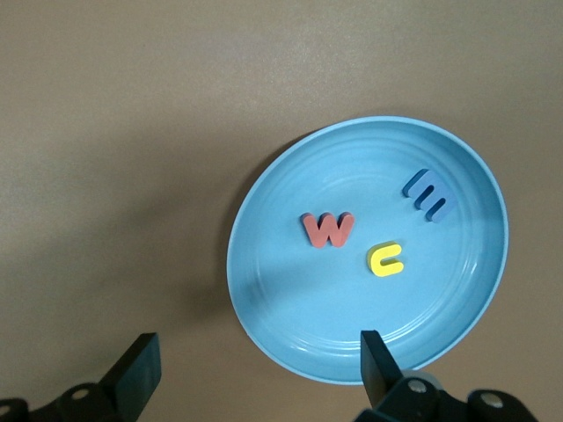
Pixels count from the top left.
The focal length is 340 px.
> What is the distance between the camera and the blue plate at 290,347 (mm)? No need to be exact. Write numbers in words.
two hundred fifty-two millimetres
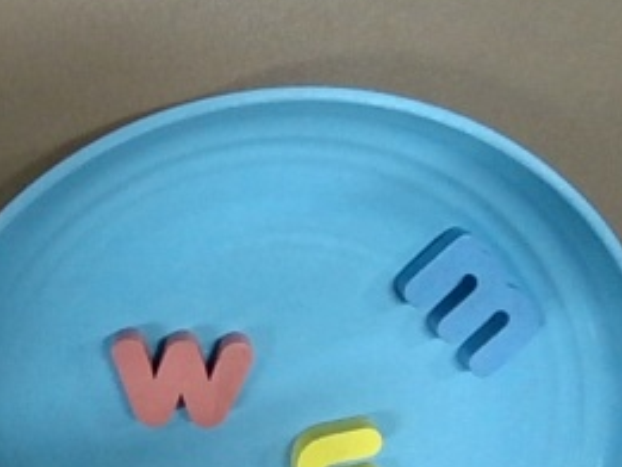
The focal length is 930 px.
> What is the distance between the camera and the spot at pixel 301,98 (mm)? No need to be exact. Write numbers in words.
two hundred five millimetres
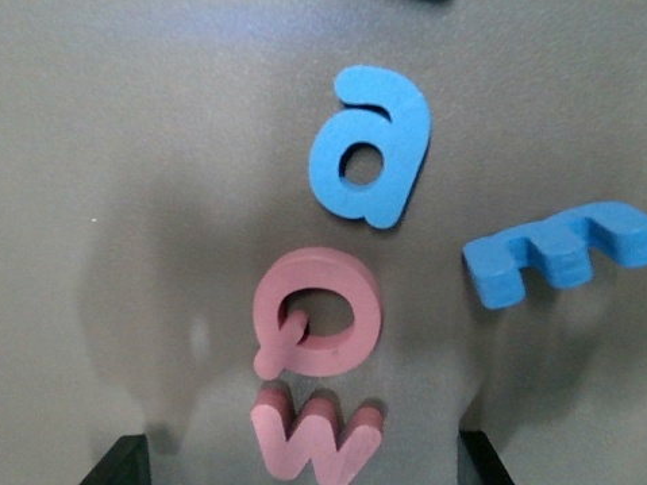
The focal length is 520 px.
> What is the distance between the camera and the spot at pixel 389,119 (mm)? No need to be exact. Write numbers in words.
one hundred thirteen millimetres
